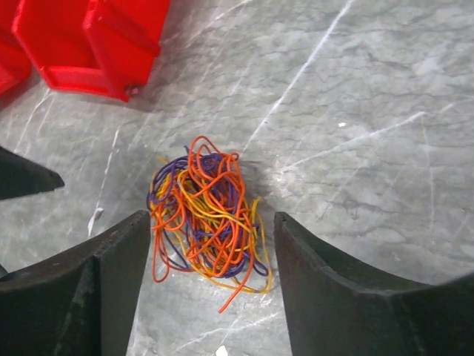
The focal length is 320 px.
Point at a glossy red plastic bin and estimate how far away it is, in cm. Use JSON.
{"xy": [89, 38], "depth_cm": 24.6}
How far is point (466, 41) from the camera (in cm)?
18.4
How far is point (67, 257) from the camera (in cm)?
9.0
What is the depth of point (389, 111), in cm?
20.0
